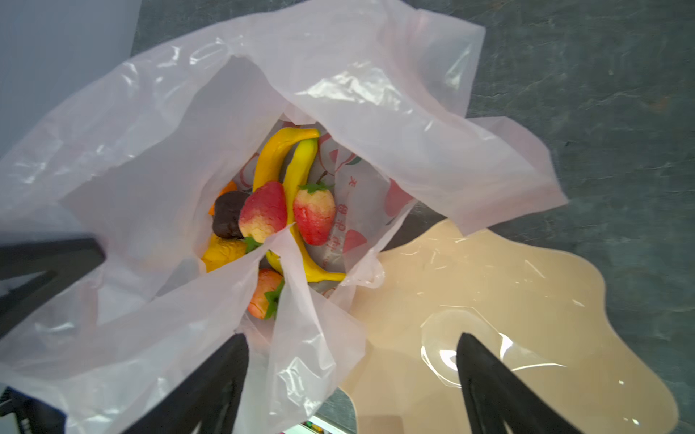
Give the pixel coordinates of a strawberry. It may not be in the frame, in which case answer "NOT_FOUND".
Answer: (263, 293)
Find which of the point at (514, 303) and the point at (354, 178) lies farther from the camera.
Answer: point at (354, 178)
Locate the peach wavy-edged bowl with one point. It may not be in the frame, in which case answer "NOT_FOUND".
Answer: (527, 300)
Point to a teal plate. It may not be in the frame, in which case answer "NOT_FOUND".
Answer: NOT_FOUND
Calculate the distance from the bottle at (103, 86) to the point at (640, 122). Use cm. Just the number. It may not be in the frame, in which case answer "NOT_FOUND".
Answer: NOT_FOUND
